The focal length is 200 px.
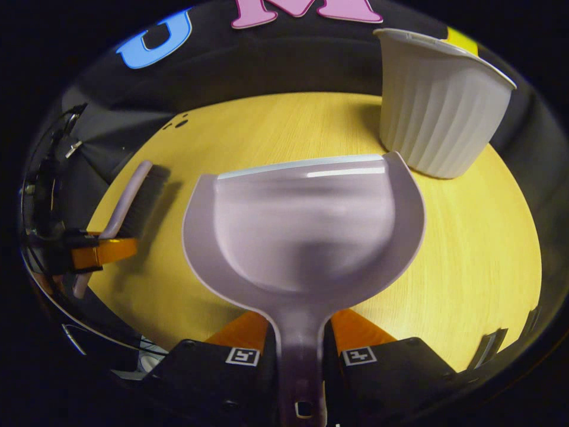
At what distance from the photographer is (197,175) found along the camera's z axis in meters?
0.282

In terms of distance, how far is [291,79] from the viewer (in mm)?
371

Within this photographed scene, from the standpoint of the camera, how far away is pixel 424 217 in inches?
4.27

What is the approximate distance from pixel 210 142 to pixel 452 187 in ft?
1.408

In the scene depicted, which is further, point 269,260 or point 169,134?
point 169,134

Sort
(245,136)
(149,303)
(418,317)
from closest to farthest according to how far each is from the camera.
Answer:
(418,317) → (149,303) → (245,136)

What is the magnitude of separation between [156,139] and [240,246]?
0.536m

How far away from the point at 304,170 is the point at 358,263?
0.106m

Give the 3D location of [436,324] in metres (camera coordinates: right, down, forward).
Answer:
(0.144, 0.121, 0.106)

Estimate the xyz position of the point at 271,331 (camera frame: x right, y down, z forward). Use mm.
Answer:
(-9, 78, 91)

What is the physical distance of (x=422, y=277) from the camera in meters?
0.140

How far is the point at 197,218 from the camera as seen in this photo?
0.556 ft

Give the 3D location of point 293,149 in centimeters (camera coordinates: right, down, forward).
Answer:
(1.2, -11.0, 27.3)

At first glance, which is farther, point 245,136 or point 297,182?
point 245,136

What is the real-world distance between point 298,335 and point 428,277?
5.60 inches

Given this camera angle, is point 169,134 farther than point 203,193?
Yes

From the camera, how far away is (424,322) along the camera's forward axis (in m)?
0.112

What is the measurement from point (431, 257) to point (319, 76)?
0.486 meters

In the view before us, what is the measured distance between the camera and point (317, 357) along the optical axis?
7.3 cm

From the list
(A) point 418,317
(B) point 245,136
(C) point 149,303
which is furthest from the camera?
(B) point 245,136

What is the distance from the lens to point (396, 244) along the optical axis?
0.418 feet

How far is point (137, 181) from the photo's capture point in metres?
0.162

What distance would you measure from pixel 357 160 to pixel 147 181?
24.1 centimetres
